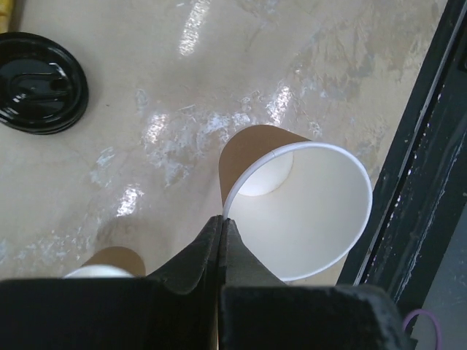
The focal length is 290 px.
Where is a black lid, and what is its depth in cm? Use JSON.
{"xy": [44, 92], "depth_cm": 27.9}
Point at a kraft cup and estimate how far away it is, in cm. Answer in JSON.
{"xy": [297, 196], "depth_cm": 20.9}
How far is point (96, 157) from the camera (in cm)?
32.1
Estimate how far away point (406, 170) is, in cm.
40.6
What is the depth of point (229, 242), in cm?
10.6
